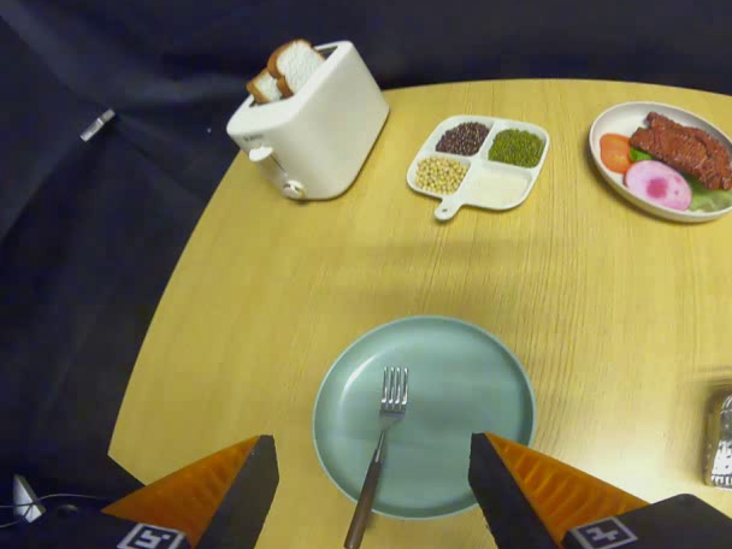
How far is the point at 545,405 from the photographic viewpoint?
0.300 metres

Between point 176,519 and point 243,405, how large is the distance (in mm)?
377

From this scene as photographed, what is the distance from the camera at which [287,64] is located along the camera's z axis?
43.5cm

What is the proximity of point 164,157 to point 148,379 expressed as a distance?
744 mm

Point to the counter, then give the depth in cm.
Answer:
(559,288), 35.1 cm

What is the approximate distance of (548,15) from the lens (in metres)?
0.429

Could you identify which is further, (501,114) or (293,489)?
(501,114)

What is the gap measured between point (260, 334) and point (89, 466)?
0.798m

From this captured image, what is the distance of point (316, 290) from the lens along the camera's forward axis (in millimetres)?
472

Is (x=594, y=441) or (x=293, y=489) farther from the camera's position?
(x=293, y=489)

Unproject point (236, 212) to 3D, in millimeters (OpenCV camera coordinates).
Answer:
(-218, -121, 635)

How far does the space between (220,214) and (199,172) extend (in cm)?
48.2

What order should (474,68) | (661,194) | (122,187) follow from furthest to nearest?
(122,187) > (474,68) > (661,194)

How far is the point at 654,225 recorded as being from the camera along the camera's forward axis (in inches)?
13.24

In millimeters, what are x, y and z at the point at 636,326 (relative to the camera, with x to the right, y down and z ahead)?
(247, 52, 297)

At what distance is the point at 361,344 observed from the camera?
0.374 meters

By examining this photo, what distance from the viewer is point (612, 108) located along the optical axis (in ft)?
1.320

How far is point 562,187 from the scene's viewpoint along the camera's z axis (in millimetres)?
410
